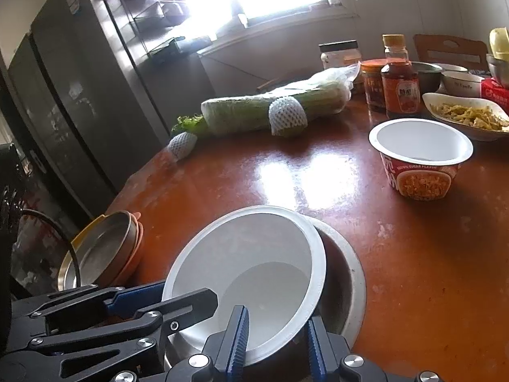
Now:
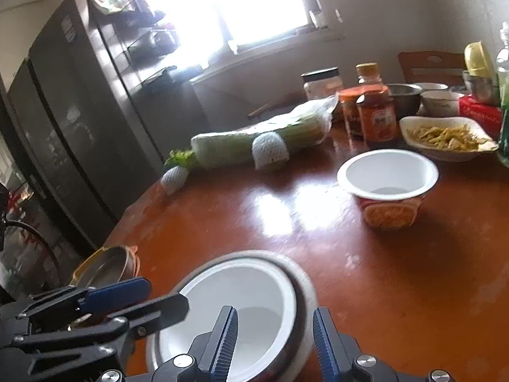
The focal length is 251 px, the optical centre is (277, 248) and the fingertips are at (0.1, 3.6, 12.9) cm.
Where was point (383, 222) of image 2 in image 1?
[418, 190]
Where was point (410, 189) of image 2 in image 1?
[445, 158]
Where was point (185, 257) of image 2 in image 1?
[194, 224]
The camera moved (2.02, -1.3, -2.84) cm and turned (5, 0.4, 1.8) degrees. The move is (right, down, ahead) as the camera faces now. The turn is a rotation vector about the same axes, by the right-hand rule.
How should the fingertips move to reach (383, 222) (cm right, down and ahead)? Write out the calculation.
Same point in image 1: (418, 190)
Lens distortion: too large to triangulate
Depth ≈ 24.1 cm
Right of the camera ≈ 10.9 cm
Down from the camera ≈ -2.7 cm
From the fingertips = (right, down, depth) − fingertips = (10.9, -2.7, 24.1) − (0.1, 3.6, 12.9) = (10.8, -6.3, 11.2) cm
Between the fingers? no
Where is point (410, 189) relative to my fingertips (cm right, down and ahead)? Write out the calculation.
Same point in image 1: (445, 158)
Lens distortion: too large to triangulate
Depth ≈ 26.1 cm
Right of the camera ≈ 15.7 cm
Down from the camera ≈ -7.0 cm
From the fingertips = (right, down, depth) − fingertips = (15.7, -7.0, 26.1) − (0.1, 3.6, 12.9) = (15.6, -10.6, 13.2) cm
Between the fingers? no
